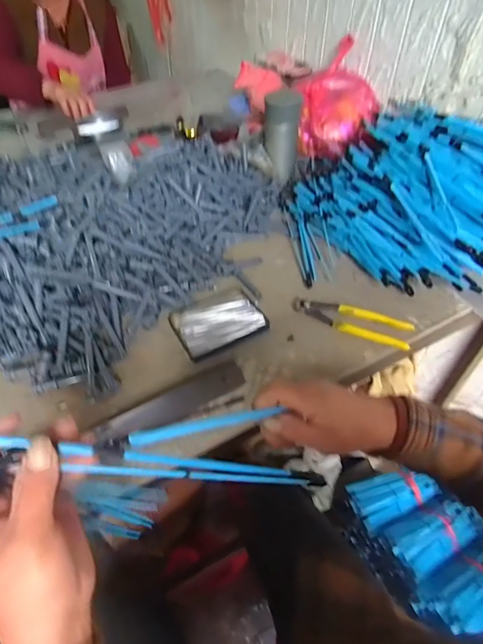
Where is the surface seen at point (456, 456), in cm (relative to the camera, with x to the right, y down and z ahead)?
(18.0, 11.3, 33.1)

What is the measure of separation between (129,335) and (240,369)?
17.3cm

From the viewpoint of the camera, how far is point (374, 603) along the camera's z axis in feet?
1.555

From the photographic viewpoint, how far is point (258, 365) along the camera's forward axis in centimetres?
54.0

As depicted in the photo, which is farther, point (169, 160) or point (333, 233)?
point (169, 160)

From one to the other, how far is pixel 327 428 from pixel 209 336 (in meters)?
0.281

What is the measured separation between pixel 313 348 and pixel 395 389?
20.68 inches

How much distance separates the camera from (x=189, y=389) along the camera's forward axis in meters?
0.501

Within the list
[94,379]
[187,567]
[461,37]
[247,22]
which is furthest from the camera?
[247,22]

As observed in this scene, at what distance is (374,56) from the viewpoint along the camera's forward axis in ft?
2.678

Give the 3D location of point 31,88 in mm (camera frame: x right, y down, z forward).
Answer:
(-646, -718, 1208)

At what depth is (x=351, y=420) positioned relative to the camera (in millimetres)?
334

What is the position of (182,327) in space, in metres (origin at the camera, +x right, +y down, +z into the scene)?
(-0.087, 0.008, 0.583)

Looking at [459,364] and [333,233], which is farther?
[459,364]

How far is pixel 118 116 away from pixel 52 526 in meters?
1.086

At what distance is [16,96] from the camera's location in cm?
120.4

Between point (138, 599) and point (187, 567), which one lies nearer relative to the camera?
point (138, 599)

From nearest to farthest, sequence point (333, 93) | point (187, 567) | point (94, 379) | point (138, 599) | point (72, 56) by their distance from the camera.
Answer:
point (94, 379) < point (138, 599) < point (333, 93) < point (187, 567) < point (72, 56)

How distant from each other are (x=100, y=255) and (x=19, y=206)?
6.51 inches

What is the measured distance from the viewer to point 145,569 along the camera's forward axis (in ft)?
3.204

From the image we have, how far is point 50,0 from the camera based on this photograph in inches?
45.62

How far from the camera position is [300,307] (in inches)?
23.41

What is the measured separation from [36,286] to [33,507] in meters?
0.395
